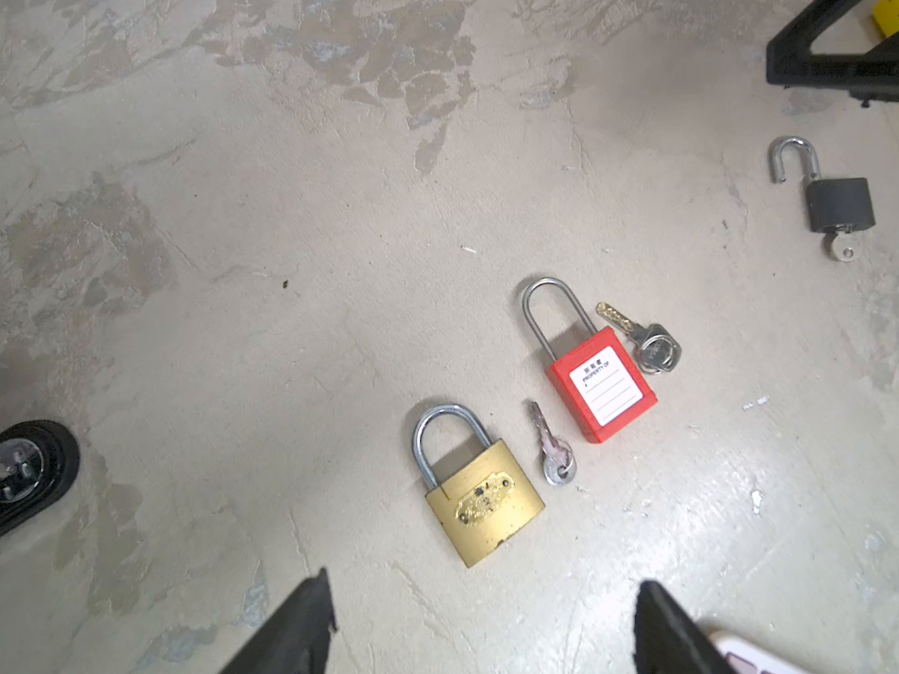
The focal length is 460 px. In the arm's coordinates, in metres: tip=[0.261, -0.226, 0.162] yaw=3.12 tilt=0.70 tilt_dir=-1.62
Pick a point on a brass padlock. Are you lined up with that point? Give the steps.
Brass padlock: at (483, 504)
Spot straight below the gripper: (470, 527)
Gap right in the picture ≈ 0.007 m
Gap up in the picture ≈ 0.011 m
Picture right, in the arm's axes = (cos(yaw), sin(yaw)) = (cos(3.12), sin(3.12)) = (-1.000, 0.022)
Picture up, in the arm's axes = (-sin(yaw), cos(yaw)) = (-0.022, -1.000)
Move = gap right × picture right + gap up × picture up = 0.007 × (-1.000, 0.022) + 0.011 × (-0.022, -1.000) = (-0.007, -0.011) m
Goal = tip + move = (0.261, -0.226) + (-0.007, -0.011) = (0.254, -0.237) m
Length of the move = √((-0.007)² + (-0.011)²) = 0.013 m
Lined up (within 0.02 m)? 0.013 < 0.02, so yes
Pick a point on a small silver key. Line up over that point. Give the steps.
Small silver key: at (556, 453)
Spot straight below the gripper: (470, 527)
Gap right in the picture ≈ 0.046 m
Gap up in the picture ≈ 0.034 m
Picture right, in the arm's axes = (cos(yaw), sin(yaw)) = (cos(3.12), sin(3.12)) = (-1.000, 0.022)
Picture up, in the arm's axes = (-sin(yaw), cos(yaw)) = (-0.022, -1.000)
Move = gap right × picture right + gap up × picture up = 0.046 × (-1.000, 0.022) + 0.034 × (-0.022, -1.000) = (-0.047, -0.033) m
Goal = tip + move = (0.261, -0.226) + (-0.047, -0.033) = (0.214, -0.259) m
Length of the move = √((-0.047)² + (-0.033)²) = 0.057 m
Lined up before moving (within 0.02 m)? 0.057 ≥ 0.02, so no
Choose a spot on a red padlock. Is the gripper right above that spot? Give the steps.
Red padlock: at (606, 393)
Spot straight below the gripper: (470, 527)
Gap right in the picture ≈ 0.070 m
Gap up in the picture ≈ 0.062 m
Picture right, in the arm's axes = (cos(yaw), sin(yaw)) = (cos(3.12), sin(3.12)) = (-1.000, 0.022)
Picture up, in the arm's axes = (-sin(yaw), cos(yaw)) = (-0.022, -1.000)
Move = gap right × picture right + gap up × picture up = 0.070 × (-1.000, 0.022) + 0.062 × (-0.022, -1.000) = (-0.071, -0.060) m
Goal = tip + move = (0.261, -0.226) + (-0.071, -0.060) = (0.190, -0.286) m
Length of the move = √((-0.071)² + (-0.060)²) = 0.093 m
Lined up (within 0.02 m)? 0.093 ≥ 0.02, so no
